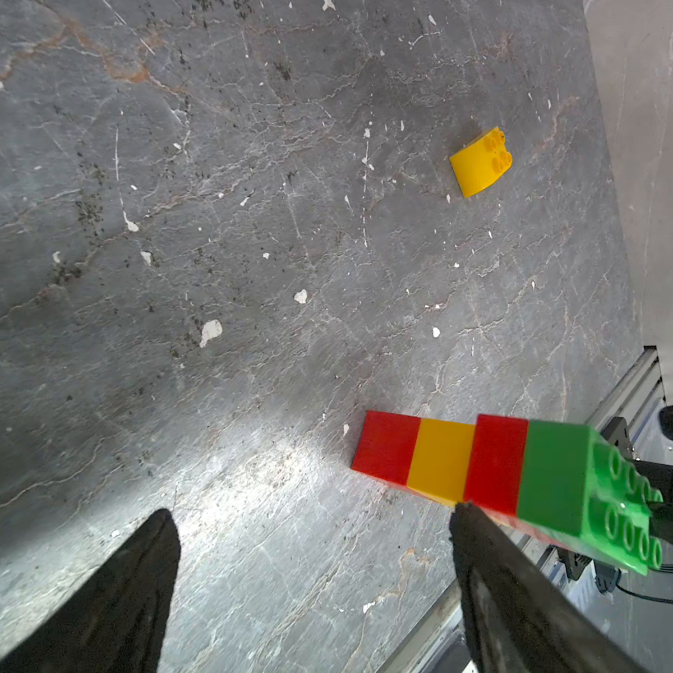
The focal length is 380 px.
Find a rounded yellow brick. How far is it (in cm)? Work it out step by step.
Pixel: (479, 161)
Edge pixels: (469, 144), (495, 181)
Span in pixels = √((495 - 469)² + (181 - 144)²) = 45 px
Real span ≈ 3.3 cm
Depth = focal length · real span / span in pixels = 380 · 3.3 / 45 = 27.9 cm
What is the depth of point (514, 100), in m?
0.36
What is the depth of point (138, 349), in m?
0.15
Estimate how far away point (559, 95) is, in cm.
42.8
